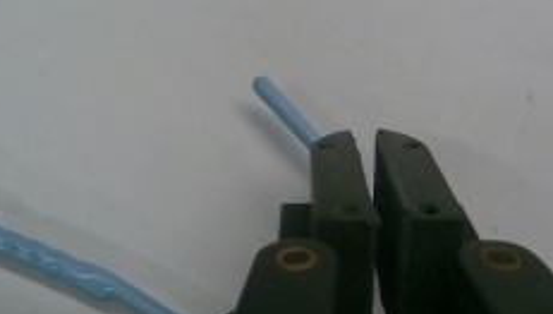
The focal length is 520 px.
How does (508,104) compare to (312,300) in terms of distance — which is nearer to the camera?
(312,300)

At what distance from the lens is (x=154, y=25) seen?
0.468ft

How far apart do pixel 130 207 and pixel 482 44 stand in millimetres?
101

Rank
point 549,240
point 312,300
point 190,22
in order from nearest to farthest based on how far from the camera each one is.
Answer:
point 312,300 < point 549,240 < point 190,22

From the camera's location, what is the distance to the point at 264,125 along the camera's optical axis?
0.13 m

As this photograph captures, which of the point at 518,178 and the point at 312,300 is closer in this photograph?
the point at 312,300

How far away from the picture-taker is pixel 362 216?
0.07 metres

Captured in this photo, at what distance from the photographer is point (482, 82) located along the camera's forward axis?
5.29 inches

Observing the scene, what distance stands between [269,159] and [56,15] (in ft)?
0.23

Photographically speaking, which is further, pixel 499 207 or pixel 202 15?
pixel 202 15

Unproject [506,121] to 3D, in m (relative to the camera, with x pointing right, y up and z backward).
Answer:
(0.059, 0.009, -0.130)

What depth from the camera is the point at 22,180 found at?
0.412 feet

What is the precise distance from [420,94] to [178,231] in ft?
0.23

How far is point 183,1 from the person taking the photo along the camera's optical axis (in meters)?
0.15

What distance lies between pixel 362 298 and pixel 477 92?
0.08 metres

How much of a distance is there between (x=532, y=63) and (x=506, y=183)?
37 millimetres

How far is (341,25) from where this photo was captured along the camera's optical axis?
142mm

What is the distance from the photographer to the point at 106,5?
0.476ft

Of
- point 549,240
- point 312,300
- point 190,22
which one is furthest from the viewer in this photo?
point 190,22

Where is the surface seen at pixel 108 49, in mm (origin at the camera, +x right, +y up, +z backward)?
(-44, 28, -140)

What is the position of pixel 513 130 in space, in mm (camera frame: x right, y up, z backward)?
(61, 7, -129)

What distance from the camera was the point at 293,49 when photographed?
139mm

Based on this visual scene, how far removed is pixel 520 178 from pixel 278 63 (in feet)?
0.22
